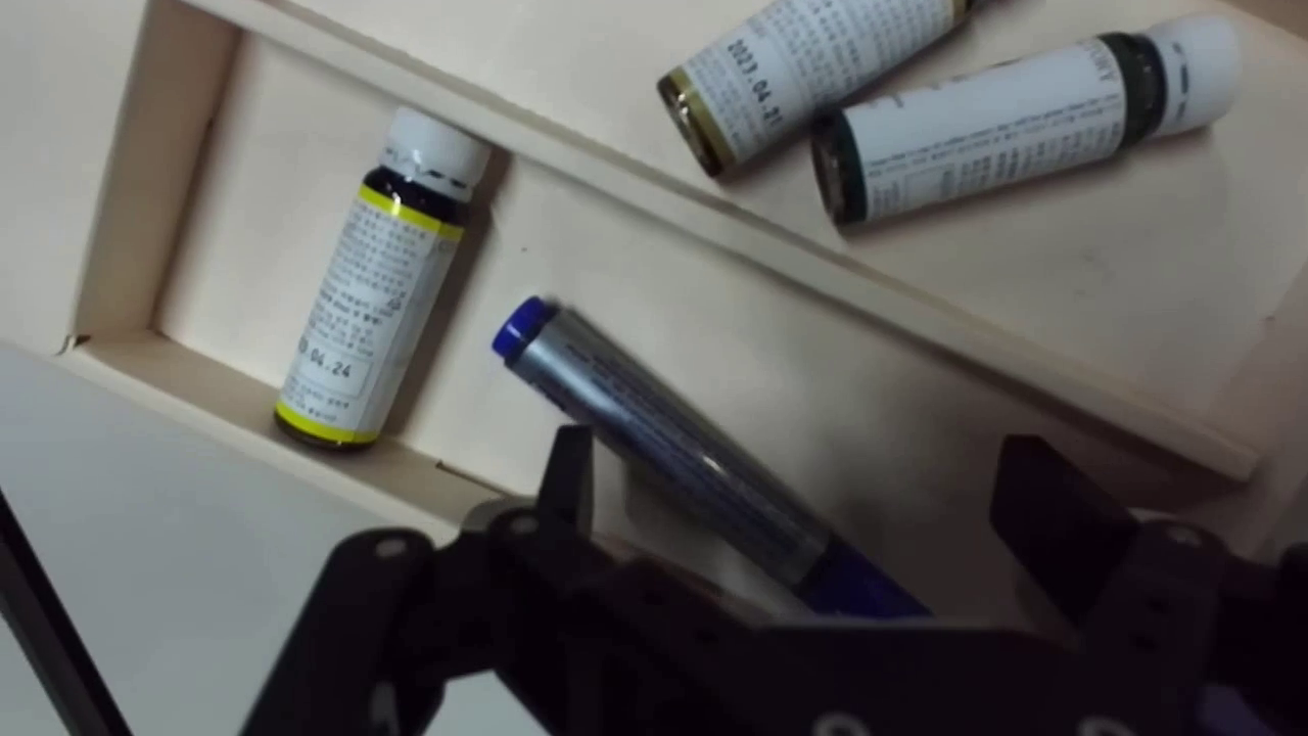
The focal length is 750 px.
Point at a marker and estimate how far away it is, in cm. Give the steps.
Pixel: (556, 351)
Edges: (684, 509), (736, 445)
Span in the image = √((736 − 684)² + (509 − 445)²) = 82 px
True span ≈ 2.0 cm
Distance = focal length × true span ÷ span in the image = 750 × 2.0 ÷ 82 = 18.3 cm
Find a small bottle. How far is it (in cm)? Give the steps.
Pixel: (406, 221)
Edges: (316, 444), (445, 125)
Span in the image = √((445 − 316)² + (444 − 125)²) = 344 px
True span ≈ 7.6 cm
Distance = focal length × true span ÷ span in the image = 750 × 7.6 ÷ 344 = 16.6 cm
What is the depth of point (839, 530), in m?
0.186
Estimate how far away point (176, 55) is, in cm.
16.2
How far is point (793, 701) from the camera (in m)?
0.072
